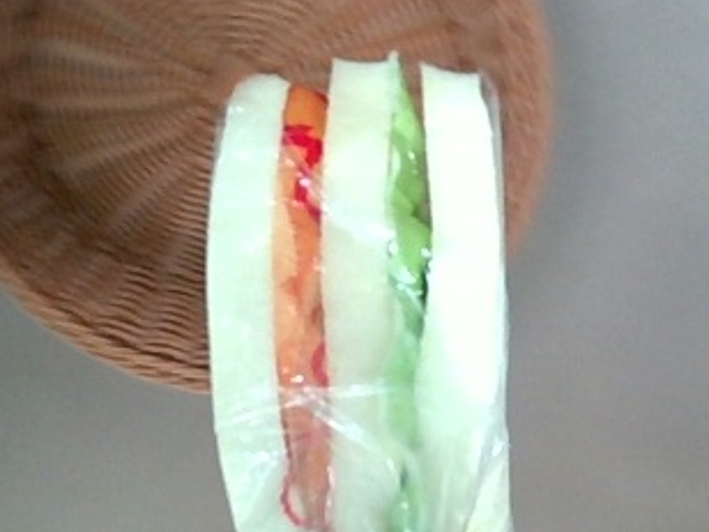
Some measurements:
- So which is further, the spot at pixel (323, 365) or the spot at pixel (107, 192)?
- the spot at pixel (107, 192)
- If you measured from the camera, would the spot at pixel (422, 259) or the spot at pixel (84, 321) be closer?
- the spot at pixel (422, 259)
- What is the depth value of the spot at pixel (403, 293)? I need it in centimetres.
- 13.9 cm
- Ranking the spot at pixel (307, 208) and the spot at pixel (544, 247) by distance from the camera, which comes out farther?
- the spot at pixel (544, 247)
